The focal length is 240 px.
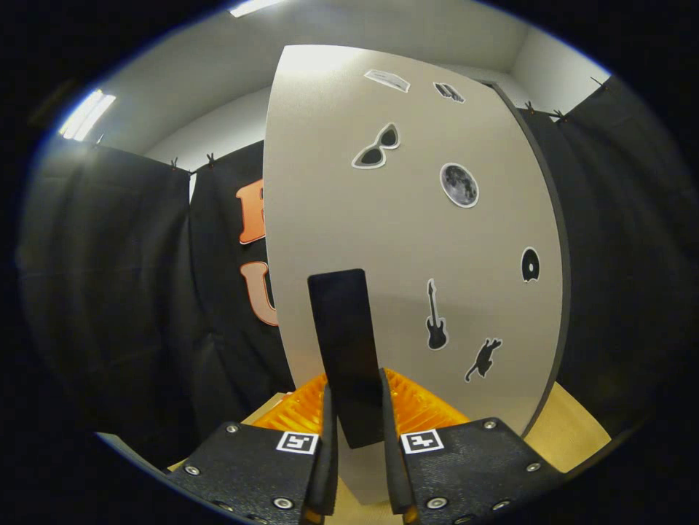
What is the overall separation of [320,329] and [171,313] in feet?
3.598

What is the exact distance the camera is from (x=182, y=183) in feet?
3.237

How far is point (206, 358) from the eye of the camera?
2.905 feet

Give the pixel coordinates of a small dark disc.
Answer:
(529, 264)

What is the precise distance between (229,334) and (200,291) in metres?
0.271

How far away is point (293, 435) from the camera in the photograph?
2.40 inches

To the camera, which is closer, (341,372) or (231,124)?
(341,372)

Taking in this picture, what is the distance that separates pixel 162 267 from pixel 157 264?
3.5 centimetres

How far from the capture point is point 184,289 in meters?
0.917

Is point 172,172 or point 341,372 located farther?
point 172,172

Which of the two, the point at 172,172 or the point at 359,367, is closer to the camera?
the point at 359,367

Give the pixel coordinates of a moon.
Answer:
(459, 184)

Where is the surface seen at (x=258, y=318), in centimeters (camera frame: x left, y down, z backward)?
(39.0, 26.7, -93.6)

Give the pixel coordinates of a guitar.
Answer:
(432, 321)

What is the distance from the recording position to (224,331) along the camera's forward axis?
963 millimetres

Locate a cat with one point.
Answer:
(484,359)

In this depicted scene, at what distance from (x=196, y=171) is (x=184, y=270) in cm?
63.8

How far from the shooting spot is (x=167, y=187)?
2.994 ft

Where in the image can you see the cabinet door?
(397, 240)

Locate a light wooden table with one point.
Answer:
[571,434]

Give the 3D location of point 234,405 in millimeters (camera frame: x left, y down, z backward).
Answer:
(568, 772, -849)

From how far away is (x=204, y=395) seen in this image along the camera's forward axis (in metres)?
0.806

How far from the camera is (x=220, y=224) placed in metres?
0.967
